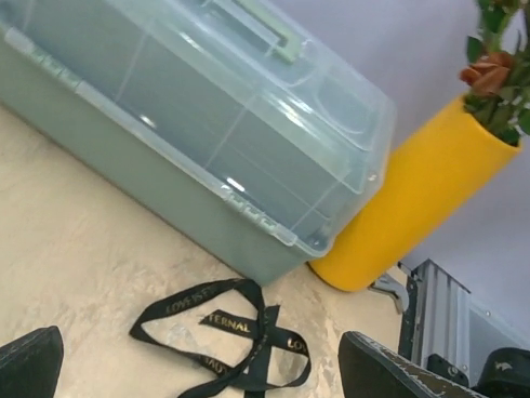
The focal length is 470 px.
Point to a black ribbon, then give the depth in m. Answer "missing" if you can't see it.
Answer: 234,368, 0.497 m
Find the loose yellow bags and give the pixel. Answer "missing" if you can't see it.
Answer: missing
